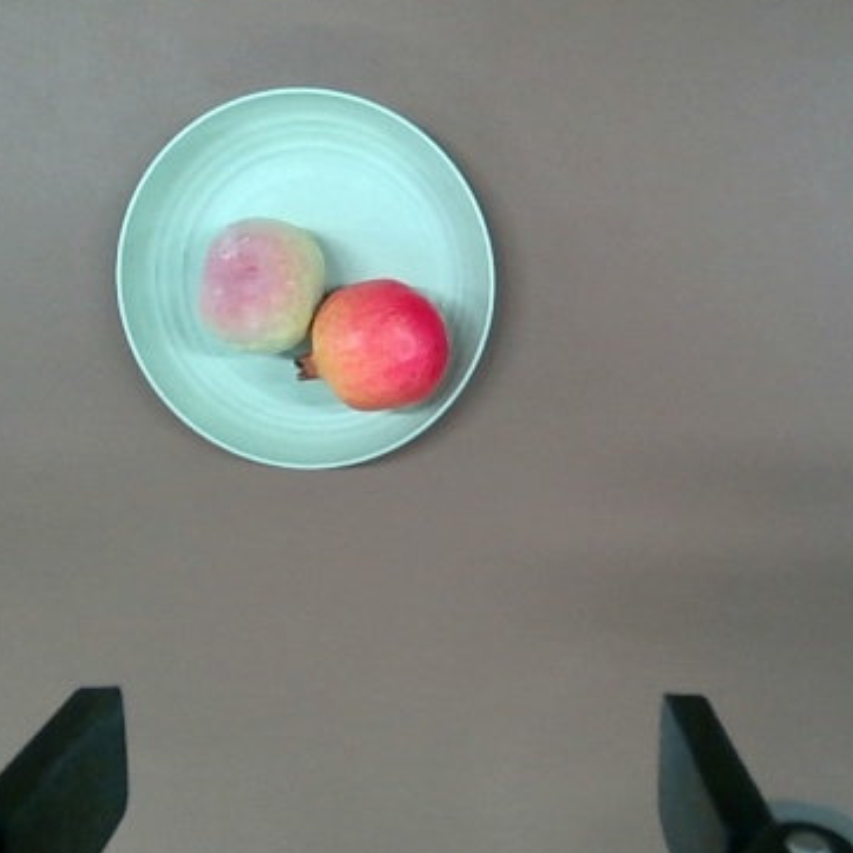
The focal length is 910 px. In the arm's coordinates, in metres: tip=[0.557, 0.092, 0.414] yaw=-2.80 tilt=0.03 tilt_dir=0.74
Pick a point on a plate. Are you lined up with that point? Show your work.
Plate: pixel (384, 168)
Where the gripper would land: (458, 396)
Offset right in the picture ≈ -0.043 m
Offset up in the picture ≈ 0.138 m
Picture right, in the arm's axes = (cos(yaw), sin(yaw)) = (cos(-2.80), sin(-2.80)) = (-0.942, -0.335)
Picture up, in the arm's axes = (-sin(yaw), cos(yaw)) = (0.335, -0.942)
Move = offset right · picture right + offset up · picture up = -0.043 · (-0.942, -0.335) + 0.138 · (0.335, -0.942) = (0.087, -0.116) m
Goal = tip + move = (0.557, 0.092) + (0.087, -0.116) = (0.644, -0.024) m
Distance to move = √(0.087² + (-0.116)²) = 0.145 m
Lined up (within 0.02 m)? 0.145 ≥ 0.02, so no
